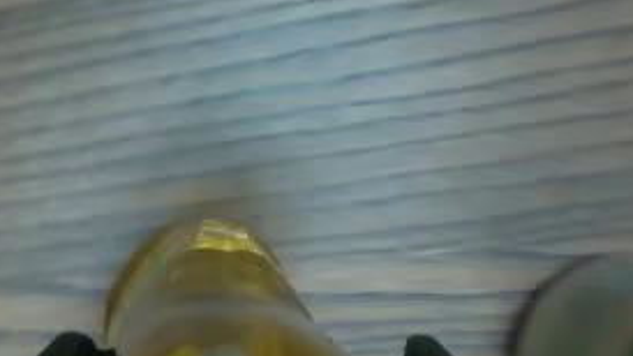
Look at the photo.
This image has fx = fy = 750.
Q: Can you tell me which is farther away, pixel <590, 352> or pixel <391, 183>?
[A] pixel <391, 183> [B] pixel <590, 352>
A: A
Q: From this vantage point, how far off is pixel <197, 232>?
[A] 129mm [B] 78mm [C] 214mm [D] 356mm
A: C
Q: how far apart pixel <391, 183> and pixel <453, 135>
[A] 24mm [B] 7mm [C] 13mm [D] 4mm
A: A
